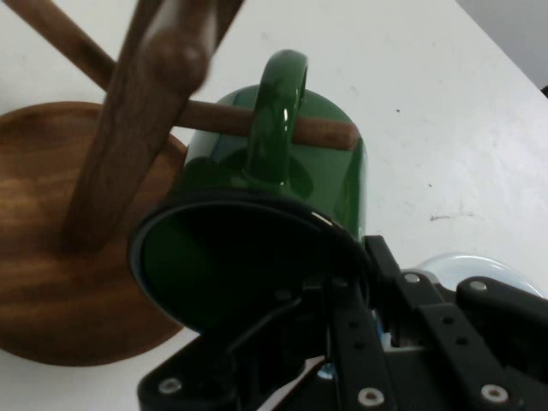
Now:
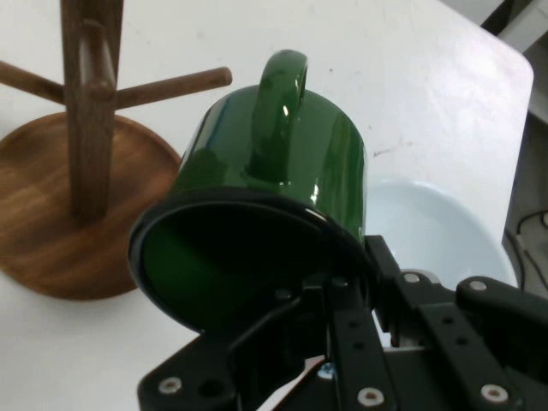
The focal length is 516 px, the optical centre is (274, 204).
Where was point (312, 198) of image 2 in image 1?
moved
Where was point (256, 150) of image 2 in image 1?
moved
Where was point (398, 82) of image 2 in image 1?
[464, 142]
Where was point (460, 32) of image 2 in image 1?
[530, 102]
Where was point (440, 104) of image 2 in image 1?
[505, 176]
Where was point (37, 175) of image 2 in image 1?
[33, 165]
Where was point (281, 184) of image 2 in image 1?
moved
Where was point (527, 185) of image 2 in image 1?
hidden
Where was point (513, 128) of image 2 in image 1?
out of view
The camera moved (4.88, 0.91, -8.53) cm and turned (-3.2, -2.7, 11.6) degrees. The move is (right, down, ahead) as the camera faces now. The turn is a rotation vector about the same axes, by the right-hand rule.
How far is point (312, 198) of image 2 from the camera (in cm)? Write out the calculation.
Same point in image 1: it moved, so can't triangulate
Estimated depth: about 15.6 cm
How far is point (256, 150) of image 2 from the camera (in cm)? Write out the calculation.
Same point in image 1: it moved, so can't triangulate
Estimated depth: about 15.3 cm
